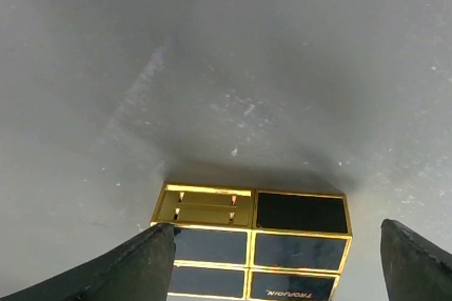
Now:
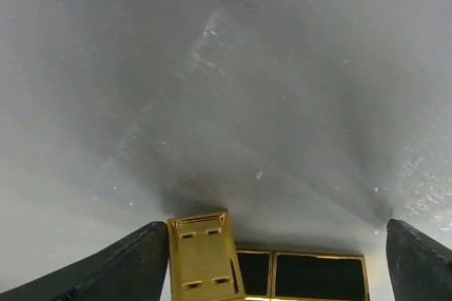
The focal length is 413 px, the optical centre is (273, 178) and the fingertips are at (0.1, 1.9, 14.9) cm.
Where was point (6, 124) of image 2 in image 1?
[4, 108]
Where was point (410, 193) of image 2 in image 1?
[371, 166]
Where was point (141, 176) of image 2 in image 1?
[129, 153]
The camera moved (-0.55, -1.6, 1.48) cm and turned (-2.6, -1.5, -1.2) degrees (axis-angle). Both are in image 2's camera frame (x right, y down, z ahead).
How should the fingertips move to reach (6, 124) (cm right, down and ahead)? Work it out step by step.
In image 1: (4, 108)
Lens distortion: small
With the camera's turn undone = (4, 108) rotated by (2.6, 1.5, 1.2) degrees = (19, 84)
Parallax in y = 84 - 124 = -40 px
Pixels from centre = 84 - 178 = -94 px
Depth = (focal length * move down - pixels from centre * move ahead) / parallax = (413 * (-1.6) - (-94) * 1.48) / (-40) = (-660.8 - (-139.12)) / (-40) = -521.68 / (-40) = 13.0 cm
Right of the camera = (x - centre x) * depth / focal length = (6 - 273) * 13.0 / 413 = -8.4 cm
Down from the camera = (y - centre y) * depth / focal length = (124 - 178) * 13.0 / 413 = -1.7 cm
Offset = (right, down, depth) - fingertips = (-8.4, -1.7, 13.0) - (0.1, 1.9, 14.9) = (-8.5, -3.6, -1.9) cm
Between the fingers? no
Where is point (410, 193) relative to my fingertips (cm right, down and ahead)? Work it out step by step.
In image 1: (371, 166)
Lens distortion: small
With the camera's turn undone = (371, 166) rotated by (2.6, 1.5, 1.2) degrees = (383, 149)
Parallax in y = 149 - 193 = -44 px
Pixels from centre = 149 - 178 = -29 px
Depth = (focal length * move down - pixels from centre * move ahead) / parallax = (413 * (-1.6) - (-29) * 1.48) / (-44) = (-660.8 - (-42.92)) / (-44) = -617.88 / (-44) = 14.0 cm
Right of the camera = (x - centre x) * depth / focal length = (410 - 273) * 14.0 / 413 = 4.6 cm
Down from the camera = (y - centre y) * depth / focal length = (193 - 178) * 14.0 / 413 = 0.5 cm
Offset = (right, down, depth) - fingertips = (4.6, 0.5, 14.0) - (0.1, 1.9, 14.9) = (4.5, -1.4, -0.9) cm
Between the fingers? maybe
